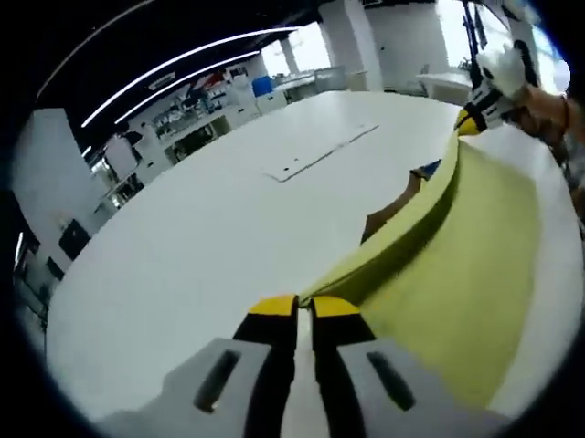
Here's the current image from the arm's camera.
Can you tell how far point 197,140 is from the camera (millimeters)?
2623 mm
Find which of point 313,359 and point 257,165 lies farther from the camera.
point 257,165
How far off is point 183,285 from point 394,153 (millimeters)?
397 mm
Tell me if point 394,153 is nearer to the camera than 200 mm.
no
What depth would a depth sensor at the camera report for point 179,202 (millimeters)?
396 mm
depth of point 194,67
In millimeters, please.
3967 mm
